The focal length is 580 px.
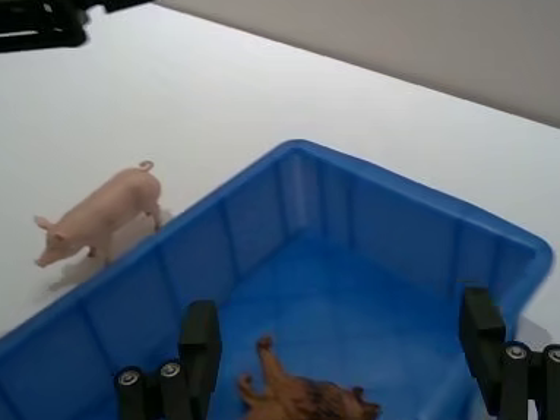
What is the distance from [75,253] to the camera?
0.385 metres

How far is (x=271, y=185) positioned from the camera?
1.190ft

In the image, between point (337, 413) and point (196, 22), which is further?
point (196, 22)

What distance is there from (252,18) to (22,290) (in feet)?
1.326

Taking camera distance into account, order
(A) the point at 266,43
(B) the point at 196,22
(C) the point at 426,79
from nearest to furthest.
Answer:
(C) the point at 426,79, (A) the point at 266,43, (B) the point at 196,22

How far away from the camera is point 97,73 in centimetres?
62.5

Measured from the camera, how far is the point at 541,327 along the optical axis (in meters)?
0.327

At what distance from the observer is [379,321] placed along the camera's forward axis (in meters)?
0.340

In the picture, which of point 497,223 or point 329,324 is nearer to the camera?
point 497,223

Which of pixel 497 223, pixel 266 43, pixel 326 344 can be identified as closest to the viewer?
pixel 497 223

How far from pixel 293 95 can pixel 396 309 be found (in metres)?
0.273

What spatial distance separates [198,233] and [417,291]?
137 millimetres

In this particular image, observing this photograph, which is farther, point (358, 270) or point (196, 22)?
point (196, 22)

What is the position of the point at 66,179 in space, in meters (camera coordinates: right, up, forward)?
(-0.177, 0.026, 0.491)

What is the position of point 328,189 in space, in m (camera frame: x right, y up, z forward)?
(0.031, 0.013, 0.365)

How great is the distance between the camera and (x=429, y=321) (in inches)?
13.23

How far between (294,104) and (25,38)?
0.375m

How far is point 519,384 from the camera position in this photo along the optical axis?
14.2 centimetres

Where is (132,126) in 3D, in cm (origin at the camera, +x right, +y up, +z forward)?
(-13.7, 7.8, 54.2)

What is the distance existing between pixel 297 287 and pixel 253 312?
0.032 metres

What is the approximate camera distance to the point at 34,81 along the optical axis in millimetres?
627

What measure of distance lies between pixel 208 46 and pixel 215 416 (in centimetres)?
44.8

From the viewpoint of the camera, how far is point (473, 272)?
1.034 feet
